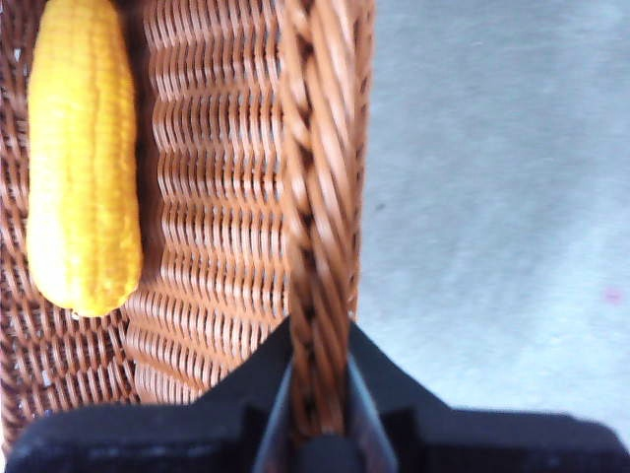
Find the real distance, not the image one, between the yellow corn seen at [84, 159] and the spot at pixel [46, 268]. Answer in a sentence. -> It's about 2.0 in.
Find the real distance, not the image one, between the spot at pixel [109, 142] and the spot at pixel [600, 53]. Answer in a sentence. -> It's about 11.4 in.
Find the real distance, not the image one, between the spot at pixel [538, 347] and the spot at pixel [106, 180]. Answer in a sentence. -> It's about 11.0 in.
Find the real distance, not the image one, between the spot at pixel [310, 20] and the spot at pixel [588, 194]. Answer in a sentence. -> It's about 10.3 in.
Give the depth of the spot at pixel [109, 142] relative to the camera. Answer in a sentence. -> I'd say 7.9 in.
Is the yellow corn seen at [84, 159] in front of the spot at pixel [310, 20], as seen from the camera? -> No.
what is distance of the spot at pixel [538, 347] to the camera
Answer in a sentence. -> The spot at pixel [538, 347] sits about 11.7 in away.
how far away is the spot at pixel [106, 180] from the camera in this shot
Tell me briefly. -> Maybe 7.9 in.
